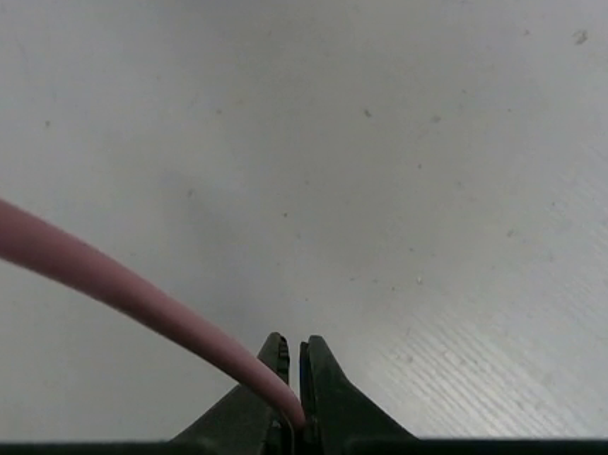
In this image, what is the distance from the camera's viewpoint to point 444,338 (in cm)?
27.0

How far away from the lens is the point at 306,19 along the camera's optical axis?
0.953ft

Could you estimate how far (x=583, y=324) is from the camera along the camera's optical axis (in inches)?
10.50

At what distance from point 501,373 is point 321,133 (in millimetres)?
148

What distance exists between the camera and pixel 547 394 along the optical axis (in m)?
0.26

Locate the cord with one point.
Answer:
(55, 249)

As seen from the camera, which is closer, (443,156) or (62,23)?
(443,156)

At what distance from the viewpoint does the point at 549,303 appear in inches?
10.58

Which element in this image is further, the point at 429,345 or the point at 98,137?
the point at 98,137

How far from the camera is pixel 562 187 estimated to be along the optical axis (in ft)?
0.90

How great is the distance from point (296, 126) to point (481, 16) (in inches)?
4.26

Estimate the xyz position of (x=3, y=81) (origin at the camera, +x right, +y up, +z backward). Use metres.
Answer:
(-0.160, 0.078, -0.299)

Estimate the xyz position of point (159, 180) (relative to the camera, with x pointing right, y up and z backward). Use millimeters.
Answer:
(-75, 24, -287)

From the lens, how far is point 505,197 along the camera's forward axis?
0.902ft

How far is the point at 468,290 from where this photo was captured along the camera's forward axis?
272 mm

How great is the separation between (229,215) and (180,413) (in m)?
0.10

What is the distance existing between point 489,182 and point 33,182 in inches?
9.24
